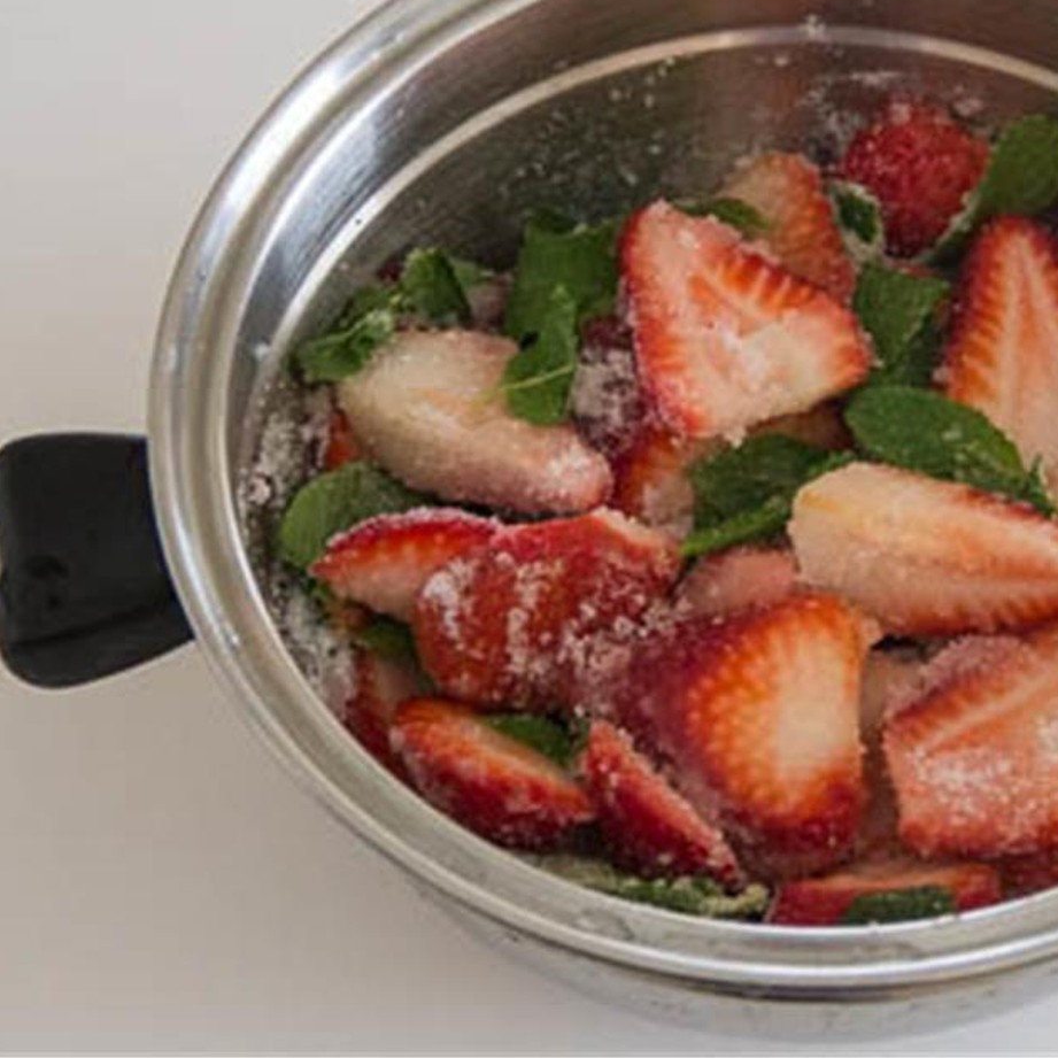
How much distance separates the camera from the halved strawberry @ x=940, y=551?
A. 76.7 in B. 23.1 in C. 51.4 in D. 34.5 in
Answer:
B
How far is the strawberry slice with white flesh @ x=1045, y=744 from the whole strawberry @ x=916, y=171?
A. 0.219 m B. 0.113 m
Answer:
B
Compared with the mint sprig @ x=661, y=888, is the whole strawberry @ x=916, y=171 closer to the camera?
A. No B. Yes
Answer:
A
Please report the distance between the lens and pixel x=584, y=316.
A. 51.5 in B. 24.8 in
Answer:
B
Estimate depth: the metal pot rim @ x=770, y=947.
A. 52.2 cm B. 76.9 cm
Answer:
A
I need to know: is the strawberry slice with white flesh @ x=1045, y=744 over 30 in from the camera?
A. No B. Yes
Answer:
A
